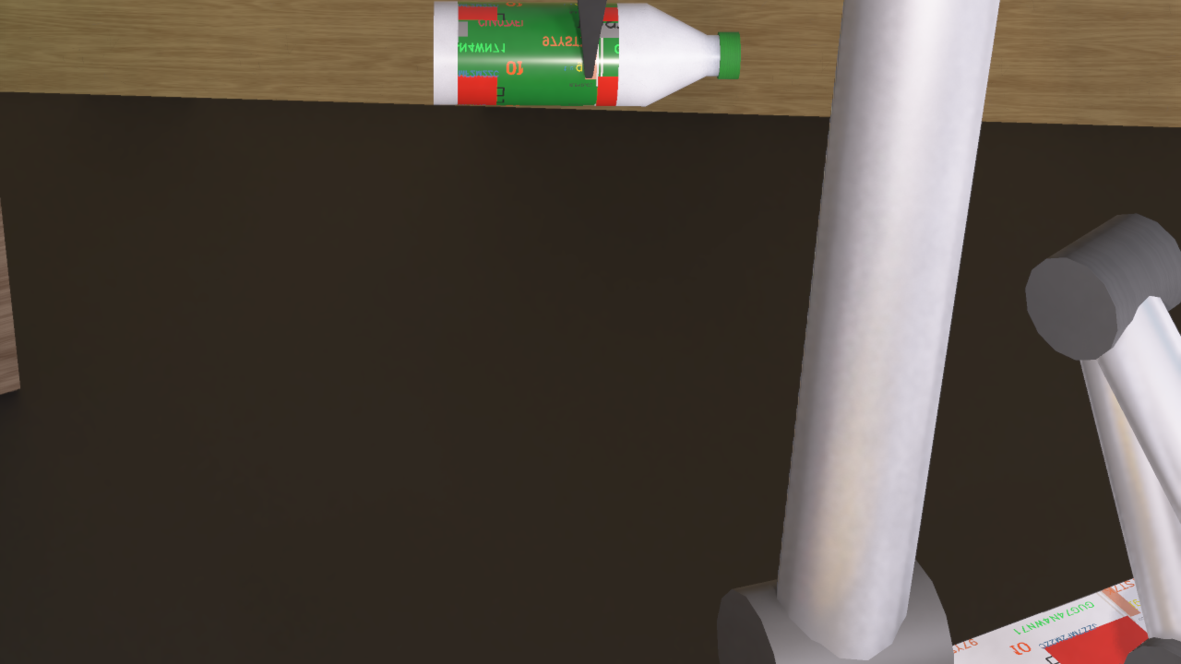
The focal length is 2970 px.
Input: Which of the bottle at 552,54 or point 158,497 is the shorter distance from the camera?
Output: It looks like the bottle at 552,54 is nearer.
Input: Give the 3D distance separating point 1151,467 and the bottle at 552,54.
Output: It's about 48 cm.
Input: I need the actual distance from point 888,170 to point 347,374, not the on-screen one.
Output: Roughly 254 cm.
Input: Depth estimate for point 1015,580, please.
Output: Approximately 356 cm.
